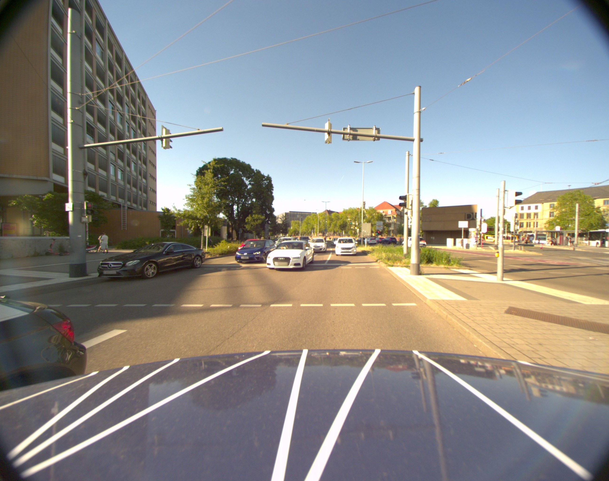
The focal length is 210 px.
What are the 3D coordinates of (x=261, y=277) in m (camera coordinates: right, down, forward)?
(-1.88, 1.48, 9.02)

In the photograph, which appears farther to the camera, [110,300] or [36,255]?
[36,255]

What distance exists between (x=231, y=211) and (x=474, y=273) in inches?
1807

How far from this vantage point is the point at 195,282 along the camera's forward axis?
8362 millimetres

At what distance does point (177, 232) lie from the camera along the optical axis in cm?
3262

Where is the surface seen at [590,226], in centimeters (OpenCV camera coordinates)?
(10565, -620, 7933)

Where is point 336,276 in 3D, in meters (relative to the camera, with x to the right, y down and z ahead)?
(1.30, 1.42, 8.99)

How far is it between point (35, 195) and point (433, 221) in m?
59.1

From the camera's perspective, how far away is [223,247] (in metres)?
20.7

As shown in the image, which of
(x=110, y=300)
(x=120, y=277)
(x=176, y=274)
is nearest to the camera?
(x=110, y=300)

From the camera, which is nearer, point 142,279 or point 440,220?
point 142,279

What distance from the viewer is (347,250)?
56.5 feet

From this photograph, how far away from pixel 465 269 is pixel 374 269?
4.52 meters

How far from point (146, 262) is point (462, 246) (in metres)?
30.6

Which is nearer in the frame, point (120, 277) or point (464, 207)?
point (120, 277)

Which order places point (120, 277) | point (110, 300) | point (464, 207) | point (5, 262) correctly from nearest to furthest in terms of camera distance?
point (110, 300) → point (120, 277) → point (5, 262) → point (464, 207)

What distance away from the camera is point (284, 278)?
8885mm

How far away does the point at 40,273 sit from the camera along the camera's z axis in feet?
31.8

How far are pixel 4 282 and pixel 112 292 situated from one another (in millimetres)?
5222

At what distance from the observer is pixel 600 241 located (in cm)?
3261

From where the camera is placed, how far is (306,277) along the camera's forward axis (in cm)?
880

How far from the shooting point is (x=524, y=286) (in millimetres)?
7370

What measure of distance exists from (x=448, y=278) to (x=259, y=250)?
391 inches
